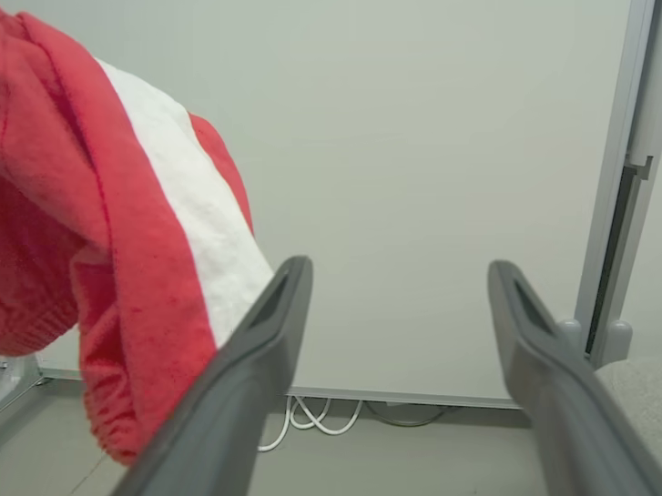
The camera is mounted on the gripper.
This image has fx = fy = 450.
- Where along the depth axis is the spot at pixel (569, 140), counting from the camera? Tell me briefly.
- Somewhere near 0.563 m.
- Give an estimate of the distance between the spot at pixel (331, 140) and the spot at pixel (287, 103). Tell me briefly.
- Approximately 0.078 m.
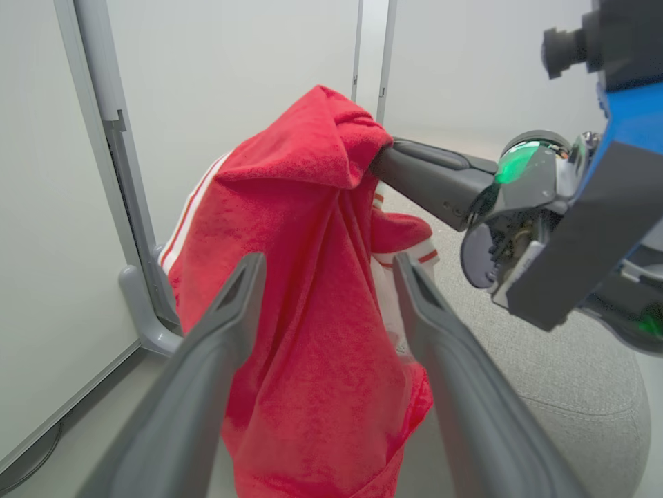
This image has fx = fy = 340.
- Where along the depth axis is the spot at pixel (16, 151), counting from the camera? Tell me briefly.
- Somewhere near 0.408 m.
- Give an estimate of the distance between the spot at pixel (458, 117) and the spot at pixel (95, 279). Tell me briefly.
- Approximately 1.187 m.
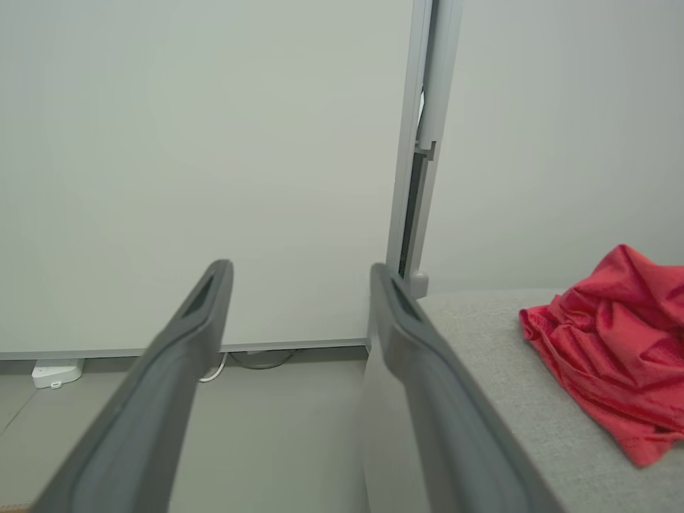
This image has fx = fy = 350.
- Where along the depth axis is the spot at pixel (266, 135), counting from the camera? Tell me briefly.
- Somewhere near 0.575 m.
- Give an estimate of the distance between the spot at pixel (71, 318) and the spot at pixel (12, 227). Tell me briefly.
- Approximately 0.208 m.
